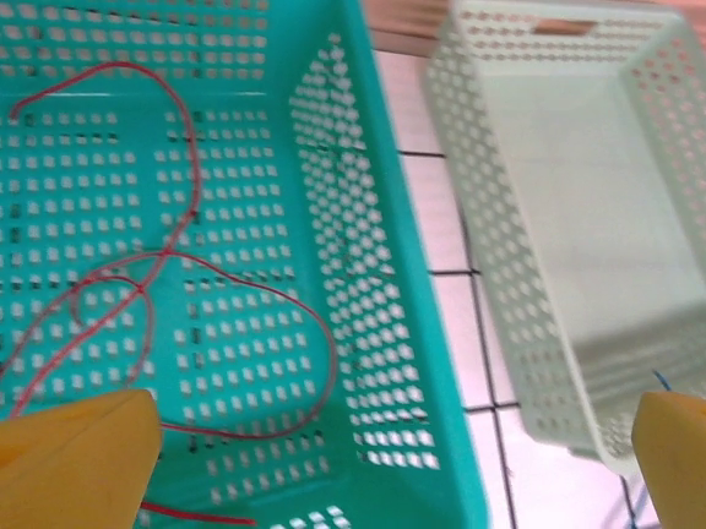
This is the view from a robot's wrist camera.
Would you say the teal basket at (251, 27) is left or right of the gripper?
left
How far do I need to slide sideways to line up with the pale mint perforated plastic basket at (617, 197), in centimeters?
Roughly 20.8 centimeters right for the pale mint perforated plastic basket at (617, 197).
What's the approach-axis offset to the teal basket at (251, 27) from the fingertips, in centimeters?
27.2 centimeters.
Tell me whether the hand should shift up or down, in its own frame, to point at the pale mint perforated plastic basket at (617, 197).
In the end effector's frame, the vertical direction toward the pale mint perforated plastic basket at (617, 197) is down.
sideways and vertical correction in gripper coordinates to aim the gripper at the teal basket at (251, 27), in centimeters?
The sideways and vertical offset from the gripper's axis to the teal basket at (251, 27) is 9.3 centimeters left and 5.6 centimeters up.
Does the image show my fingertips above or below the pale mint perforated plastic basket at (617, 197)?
The fingertips appear below the pale mint perforated plastic basket at (617, 197) in the image.
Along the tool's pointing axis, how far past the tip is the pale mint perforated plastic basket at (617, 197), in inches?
13.8 inches in the pointing direction.
